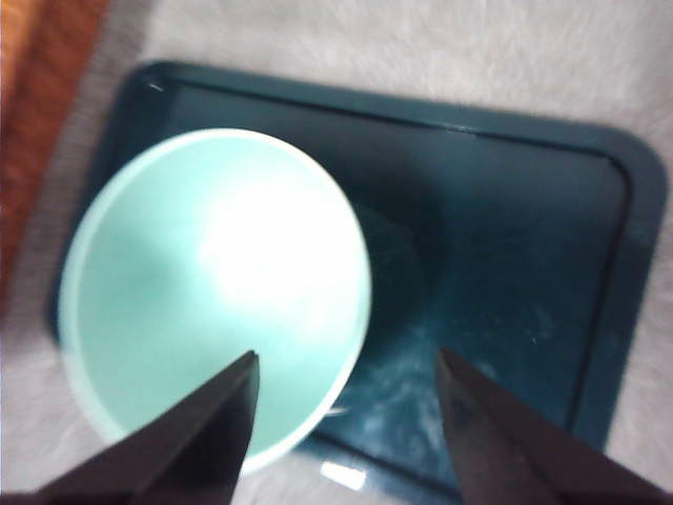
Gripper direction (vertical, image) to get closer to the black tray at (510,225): up.
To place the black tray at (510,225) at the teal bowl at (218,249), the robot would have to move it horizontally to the left in the image.
